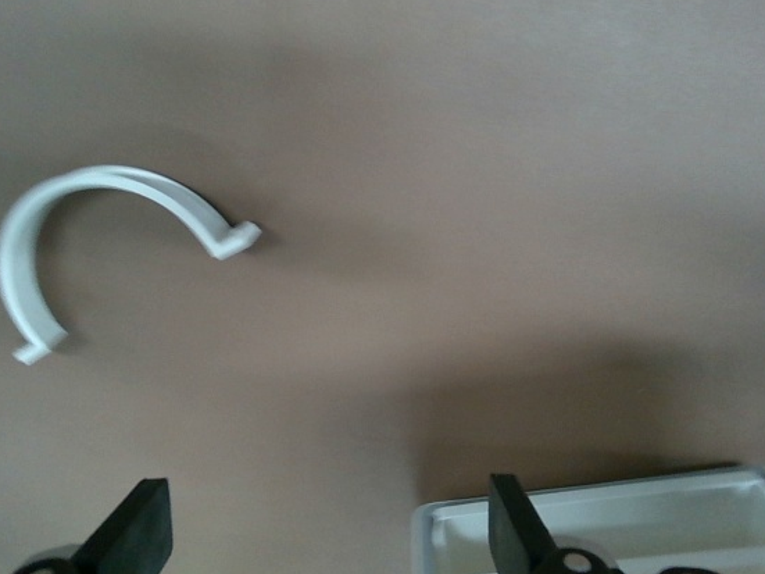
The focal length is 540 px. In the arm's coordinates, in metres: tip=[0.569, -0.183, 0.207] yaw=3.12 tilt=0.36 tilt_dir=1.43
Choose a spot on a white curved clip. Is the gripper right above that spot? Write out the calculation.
White curved clip: at (221, 241)
Spot straight below the gripper: (364, 237)
Gap right in the image ≈ -0.088 m
Gap up in the image ≈ 0.005 m
Image right, in the arm's axes = (cos(yaw), sin(yaw)) = (cos(3.12), sin(3.12)) = (-1.000, 0.022)
Image up, in the arm's axes = (-sin(yaw), cos(yaw)) = (-0.022, -1.000)
Move = gap right · image right + gap up · image up = -0.088 · (-1.000, 0.022) + 0.005 · (-0.022, -1.000) = (0.088, -0.007) m
Target = tip + move = (0.569, -0.183) + (0.088, -0.007) = (0.657, -0.190) m
Distance to move = √(0.088² + (-0.007)²) = 0.088 m
Lined up (within 0.02 m)? 0.088 ≥ 0.02, so no
